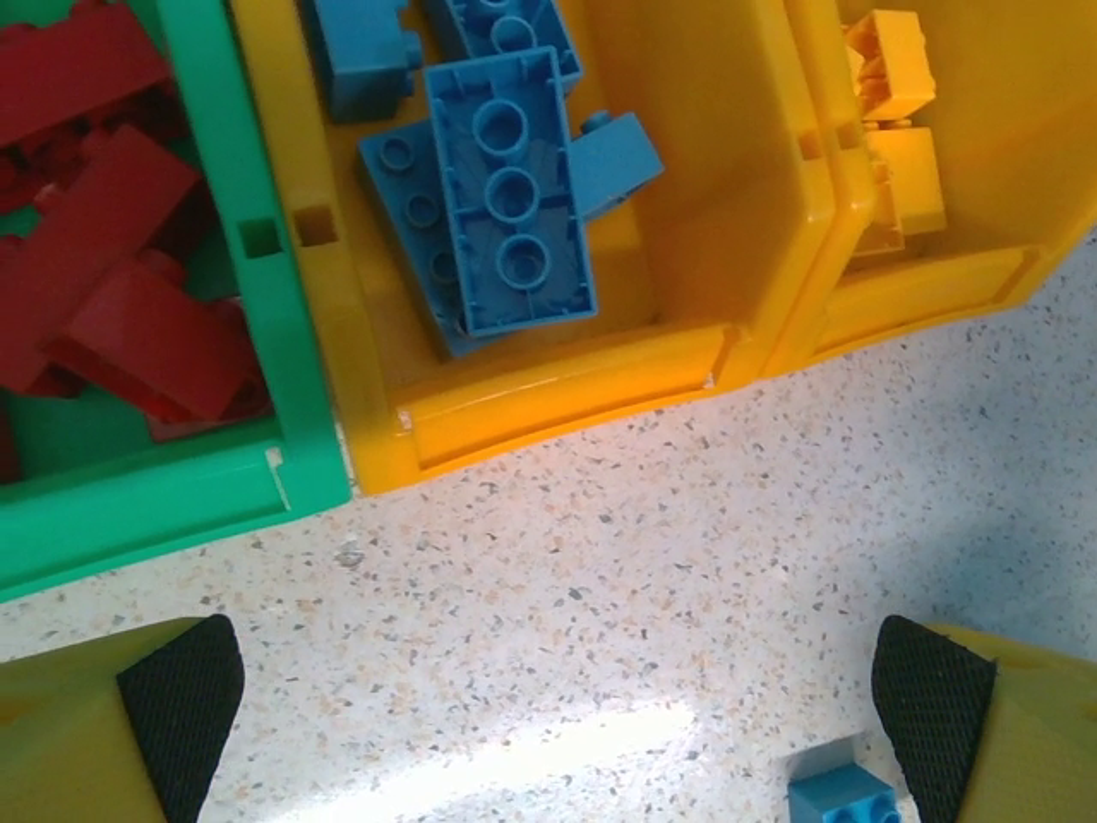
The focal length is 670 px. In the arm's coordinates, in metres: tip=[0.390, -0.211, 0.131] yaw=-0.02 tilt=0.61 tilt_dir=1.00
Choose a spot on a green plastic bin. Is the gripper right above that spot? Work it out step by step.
Green plastic bin: pixel (108, 498)
Going straight down, the gripper lands at: (427, 537)
Offset right in the picture ≈ -0.074 m
Offset up in the picture ≈ 0.018 m
Picture right, in the arm's axes = (cos(yaw), sin(yaw)) = (cos(-0.02), sin(-0.02)) = (1.000, -0.020)
Picture up, in the arm's axes = (-sin(yaw), cos(yaw)) = (0.020, 1.000)
Move = offset right · picture right + offset up · picture up = -0.074 · (1.000, -0.020) + 0.018 · (0.020, 1.000) = (-0.074, 0.019) m
Target = tip + move = (0.390, -0.211) + (-0.074, 0.019) = (0.316, -0.192) m
Length of the move = √((-0.074)² + 0.019²) = 0.076 m
Lined up (within 0.02 m)? 0.076 ≥ 0.02, so no
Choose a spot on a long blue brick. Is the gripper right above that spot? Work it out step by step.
Long blue brick: pixel (470, 26)
Going straight down, the gripper lands at: (427, 537)
Offset right in the picture ≈ 0.006 m
Offset up in the picture ≈ 0.147 m
Picture right, in the arm's axes = (cos(yaw), sin(yaw)) = (cos(-0.02), sin(-0.02)) = (1.000, -0.020)
Picture up, in the arm's axes = (-sin(yaw), cos(yaw)) = (0.020, 1.000)
Move = offset right · picture right + offset up · picture up = 0.006 · (1.000, -0.020) + 0.147 · (0.020, 1.000) = (0.009, 0.147) m
Target = tip + move = (0.390, -0.211) + (0.009, 0.147) = (0.399, -0.064) m
Length of the move = √(0.009² + 0.147²) = 0.147 m
Lined up (within 0.02 m)? 0.147 ≥ 0.02, so no
